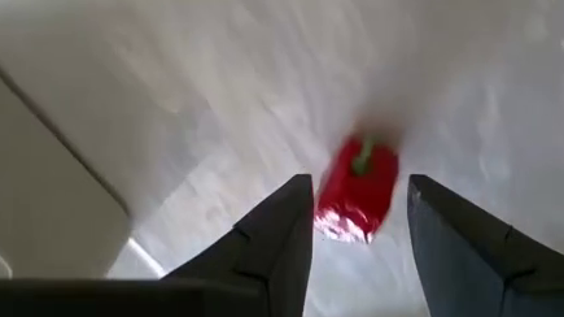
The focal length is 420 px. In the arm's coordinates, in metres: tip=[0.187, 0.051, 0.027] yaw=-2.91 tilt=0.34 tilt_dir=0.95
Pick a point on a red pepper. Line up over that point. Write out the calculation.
Red pepper: at (359, 179)
Spot straight below the gripper: (388, 116)
Offset right in the picture ~ -0.006 m
Offset up in the picture ~ -0.015 m
Picture right, in the arm's axes = (cos(yaw), sin(yaw)) = (cos(-2.91), sin(-2.91)) = (-0.973, -0.230)
Picture up, in the arm's axes = (-sin(yaw), cos(yaw)) = (0.230, -0.973)
Move = offset right * picture right + offset up * picture up = -0.006 * (-0.973, -0.230) + (-0.015) * (0.230, -0.973) = (0.002, 0.016) m
Target = tip + move = (0.187, 0.051) + (0.002, 0.016) = (0.189, 0.067) m
Distance to move = sqrt(0.002**2 + 0.016**2) = 0.016 m
Already lined up (within 0.02 m)? 0.016 < 0.02, so yes
